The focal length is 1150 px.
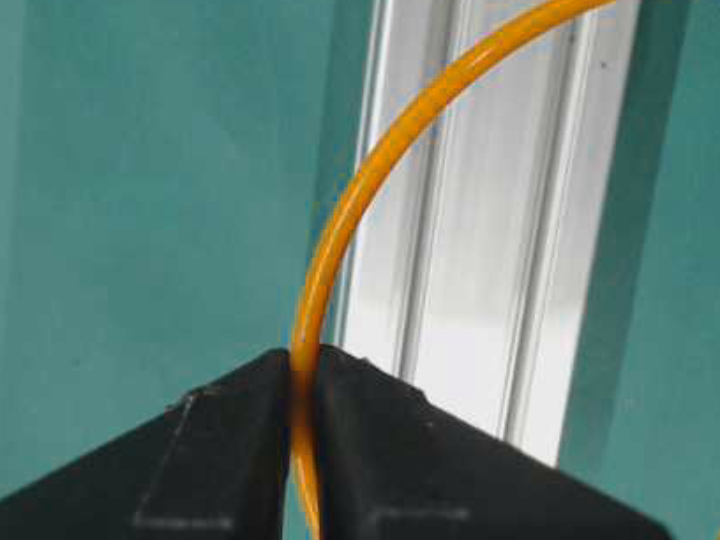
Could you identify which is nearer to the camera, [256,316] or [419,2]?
[419,2]

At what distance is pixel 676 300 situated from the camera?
1.084ft

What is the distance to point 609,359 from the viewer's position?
33.5 cm

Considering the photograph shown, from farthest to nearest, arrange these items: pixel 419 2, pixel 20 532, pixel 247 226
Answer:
1. pixel 247 226
2. pixel 419 2
3. pixel 20 532

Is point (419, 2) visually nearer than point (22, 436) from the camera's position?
Yes

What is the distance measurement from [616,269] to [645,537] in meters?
0.250

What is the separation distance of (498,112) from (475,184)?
0.018m

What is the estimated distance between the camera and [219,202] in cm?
31.1

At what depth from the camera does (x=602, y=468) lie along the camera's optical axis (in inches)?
13.58

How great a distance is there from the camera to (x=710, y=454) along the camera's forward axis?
34.6cm

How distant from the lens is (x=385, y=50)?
0.277 m

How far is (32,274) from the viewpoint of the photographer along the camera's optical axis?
0.311m

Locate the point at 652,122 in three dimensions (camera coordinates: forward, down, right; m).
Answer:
(0.315, -0.039, 0.078)

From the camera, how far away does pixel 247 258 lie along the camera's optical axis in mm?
317

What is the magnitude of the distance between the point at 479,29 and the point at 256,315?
101 mm

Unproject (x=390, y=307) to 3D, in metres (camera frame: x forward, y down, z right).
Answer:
(0.293, 0.010, 0.008)

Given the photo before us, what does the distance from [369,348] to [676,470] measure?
0.370ft

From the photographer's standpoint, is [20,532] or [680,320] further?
[680,320]

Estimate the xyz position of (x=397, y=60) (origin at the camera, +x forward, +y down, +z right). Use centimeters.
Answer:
(27.8, -5.0, 0.9)

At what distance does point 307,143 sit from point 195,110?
31 millimetres

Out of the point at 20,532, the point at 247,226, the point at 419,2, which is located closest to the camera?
the point at 20,532

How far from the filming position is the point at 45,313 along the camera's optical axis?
1.034ft

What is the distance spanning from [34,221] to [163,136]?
0.042 metres
